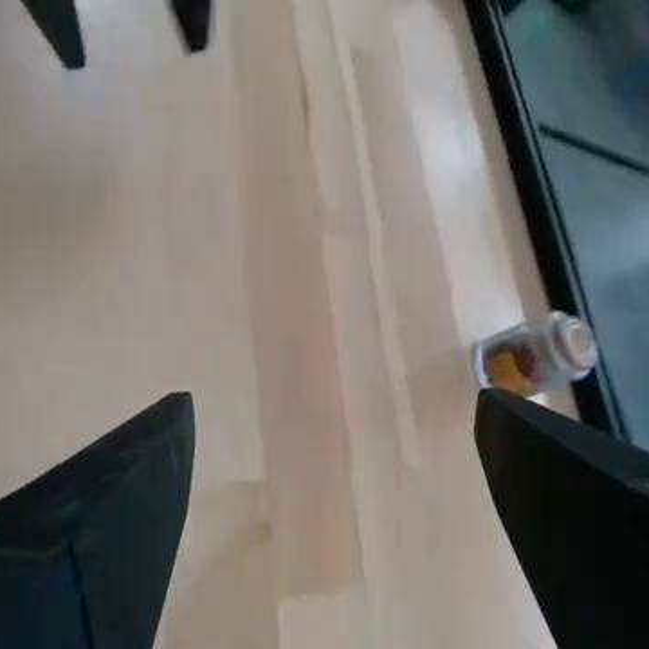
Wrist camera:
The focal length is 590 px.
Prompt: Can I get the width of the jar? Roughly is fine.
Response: 4cm

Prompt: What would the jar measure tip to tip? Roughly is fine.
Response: 7cm

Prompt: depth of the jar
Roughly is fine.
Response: 32cm

